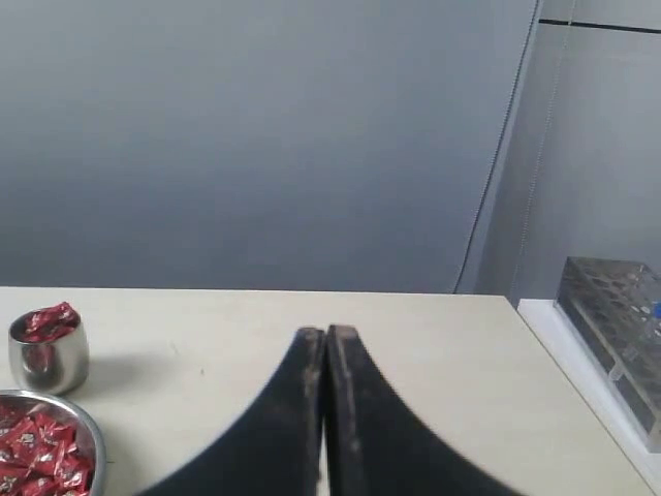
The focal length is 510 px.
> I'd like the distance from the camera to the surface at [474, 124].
It's about 0.977 metres away.
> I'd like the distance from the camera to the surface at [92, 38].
It's about 0.872 metres away.
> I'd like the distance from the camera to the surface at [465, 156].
It's about 1.001 metres away.
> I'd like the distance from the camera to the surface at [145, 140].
It's about 0.945 metres away.
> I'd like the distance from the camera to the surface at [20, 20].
It's about 0.855 metres away.
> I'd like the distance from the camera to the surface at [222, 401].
It's about 0.555 metres away.
